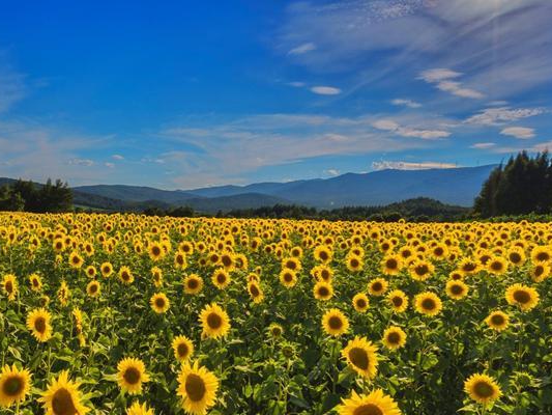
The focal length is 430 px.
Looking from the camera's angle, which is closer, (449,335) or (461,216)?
(449,335)

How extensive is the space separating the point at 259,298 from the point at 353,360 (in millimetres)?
2421

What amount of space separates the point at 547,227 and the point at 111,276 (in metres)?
13.3

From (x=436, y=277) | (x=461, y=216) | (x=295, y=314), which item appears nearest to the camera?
(x=295, y=314)

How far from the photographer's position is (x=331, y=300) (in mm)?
6437

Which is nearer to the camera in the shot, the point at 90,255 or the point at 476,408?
the point at 476,408

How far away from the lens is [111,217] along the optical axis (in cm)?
2037

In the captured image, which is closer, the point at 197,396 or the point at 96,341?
the point at 197,396

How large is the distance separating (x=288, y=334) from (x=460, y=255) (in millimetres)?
5066

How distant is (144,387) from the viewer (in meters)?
4.12

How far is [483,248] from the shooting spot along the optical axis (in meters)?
9.07

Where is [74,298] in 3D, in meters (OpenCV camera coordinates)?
(-3.06, 1.38, 6.68)

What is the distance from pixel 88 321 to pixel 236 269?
281cm

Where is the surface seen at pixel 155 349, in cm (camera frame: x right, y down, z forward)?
(-146, 173, 535)

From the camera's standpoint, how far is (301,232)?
14.9 m

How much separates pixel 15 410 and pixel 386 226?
615 inches

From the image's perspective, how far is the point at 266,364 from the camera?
4101 mm

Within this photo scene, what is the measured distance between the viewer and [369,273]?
7755 millimetres

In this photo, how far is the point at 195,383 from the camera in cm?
351

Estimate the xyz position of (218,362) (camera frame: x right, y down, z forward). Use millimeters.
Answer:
(-569, 1527, 4298)

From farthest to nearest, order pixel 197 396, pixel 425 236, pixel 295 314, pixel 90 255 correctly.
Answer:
pixel 425 236 > pixel 90 255 > pixel 295 314 > pixel 197 396

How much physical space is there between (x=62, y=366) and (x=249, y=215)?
43356mm

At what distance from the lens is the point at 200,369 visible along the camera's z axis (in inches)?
141
